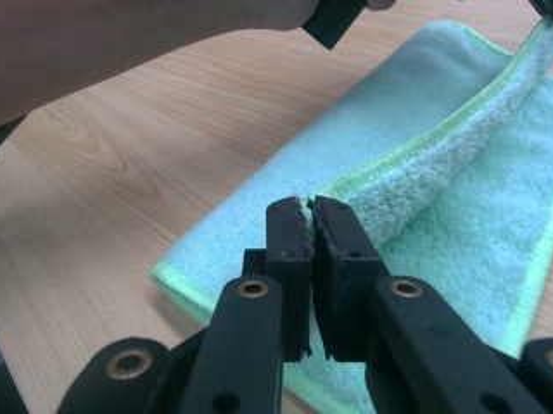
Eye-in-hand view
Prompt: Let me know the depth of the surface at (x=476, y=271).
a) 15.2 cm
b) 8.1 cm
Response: a) 15.2 cm

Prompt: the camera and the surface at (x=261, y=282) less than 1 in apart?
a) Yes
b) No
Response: b) No

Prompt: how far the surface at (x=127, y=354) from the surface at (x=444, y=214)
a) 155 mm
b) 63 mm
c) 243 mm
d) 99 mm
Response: a) 155 mm

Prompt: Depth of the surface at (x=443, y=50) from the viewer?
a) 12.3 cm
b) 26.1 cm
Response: b) 26.1 cm

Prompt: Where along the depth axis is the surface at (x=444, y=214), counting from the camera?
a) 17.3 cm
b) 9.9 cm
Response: a) 17.3 cm

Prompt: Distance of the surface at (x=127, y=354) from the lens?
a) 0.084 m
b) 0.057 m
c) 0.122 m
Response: b) 0.057 m

